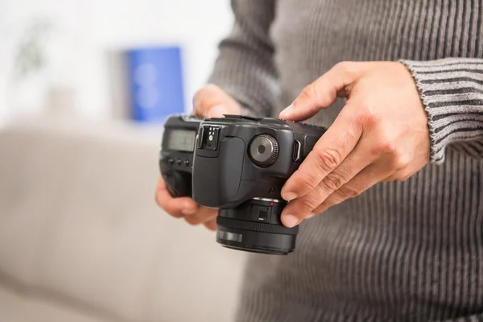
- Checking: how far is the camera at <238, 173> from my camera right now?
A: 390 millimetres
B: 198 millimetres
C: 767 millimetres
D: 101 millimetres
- C
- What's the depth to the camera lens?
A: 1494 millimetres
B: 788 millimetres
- B
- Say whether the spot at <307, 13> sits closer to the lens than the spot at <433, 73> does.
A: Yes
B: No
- B
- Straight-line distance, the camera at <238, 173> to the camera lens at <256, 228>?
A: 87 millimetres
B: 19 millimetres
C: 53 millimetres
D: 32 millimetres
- C
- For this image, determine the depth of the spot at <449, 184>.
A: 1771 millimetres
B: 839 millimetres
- B
